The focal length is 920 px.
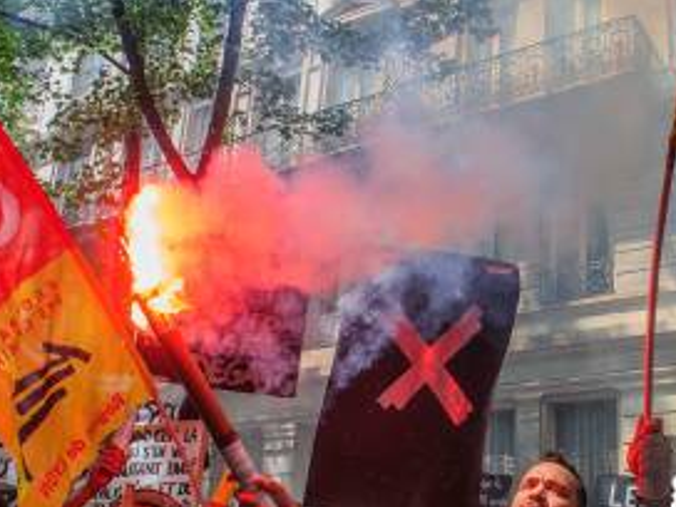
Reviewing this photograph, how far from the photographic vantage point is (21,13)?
14.2 m

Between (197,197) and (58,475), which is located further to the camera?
(197,197)

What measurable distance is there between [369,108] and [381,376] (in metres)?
9.57

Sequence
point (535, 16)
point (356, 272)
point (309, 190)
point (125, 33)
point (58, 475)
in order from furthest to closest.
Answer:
point (535, 16) > point (125, 33) > point (309, 190) > point (356, 272) > point (58, 475)

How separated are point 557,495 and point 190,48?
11429mm

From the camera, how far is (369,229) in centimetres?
718

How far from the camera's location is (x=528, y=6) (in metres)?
14.2

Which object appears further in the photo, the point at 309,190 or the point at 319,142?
the point at 319,142

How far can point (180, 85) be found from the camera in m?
12.9

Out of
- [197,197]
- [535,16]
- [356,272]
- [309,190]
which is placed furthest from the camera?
[535,16]

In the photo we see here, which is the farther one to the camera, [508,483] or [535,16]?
[535,16]

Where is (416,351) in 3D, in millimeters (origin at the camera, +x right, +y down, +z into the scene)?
(342, 428, 3989)

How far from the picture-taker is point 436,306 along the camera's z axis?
412cm

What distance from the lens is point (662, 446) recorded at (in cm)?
256

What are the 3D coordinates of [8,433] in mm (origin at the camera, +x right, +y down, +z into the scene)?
(-1296, 734, 3918)

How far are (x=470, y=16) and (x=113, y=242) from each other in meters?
7.71

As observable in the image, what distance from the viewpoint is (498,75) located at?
13134 millimetres

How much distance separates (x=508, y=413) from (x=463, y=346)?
1142cm

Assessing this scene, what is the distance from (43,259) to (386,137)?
7.49m

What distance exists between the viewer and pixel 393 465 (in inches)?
151

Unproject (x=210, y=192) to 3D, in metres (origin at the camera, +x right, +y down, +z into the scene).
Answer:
(-1.00, -0.47, 7.79)

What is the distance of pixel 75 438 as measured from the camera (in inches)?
158

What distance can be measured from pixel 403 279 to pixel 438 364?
0.47m
